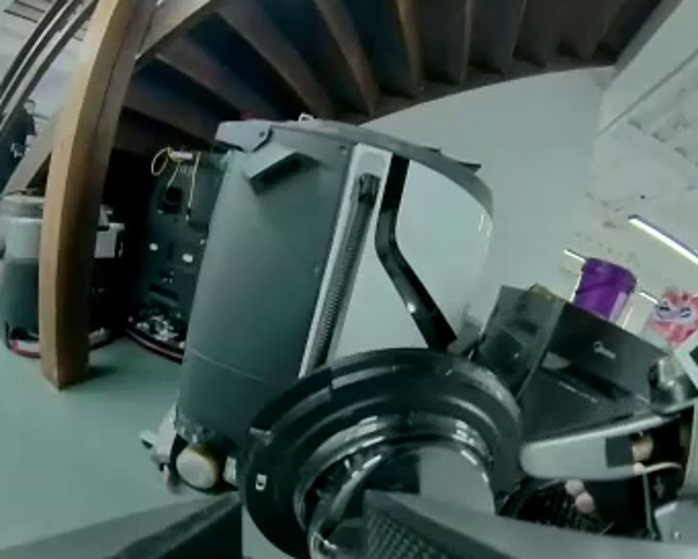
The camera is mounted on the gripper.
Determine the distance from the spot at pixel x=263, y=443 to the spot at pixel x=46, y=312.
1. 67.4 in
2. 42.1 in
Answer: 2
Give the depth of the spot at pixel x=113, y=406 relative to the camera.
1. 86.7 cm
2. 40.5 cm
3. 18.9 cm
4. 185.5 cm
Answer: 1
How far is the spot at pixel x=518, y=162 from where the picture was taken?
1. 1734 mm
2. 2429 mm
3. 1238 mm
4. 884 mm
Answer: 1
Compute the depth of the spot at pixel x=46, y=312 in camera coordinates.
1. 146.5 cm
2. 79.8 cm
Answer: 2
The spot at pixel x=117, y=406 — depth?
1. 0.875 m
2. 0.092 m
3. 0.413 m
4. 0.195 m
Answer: 1
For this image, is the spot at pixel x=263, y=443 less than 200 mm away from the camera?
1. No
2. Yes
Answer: 1
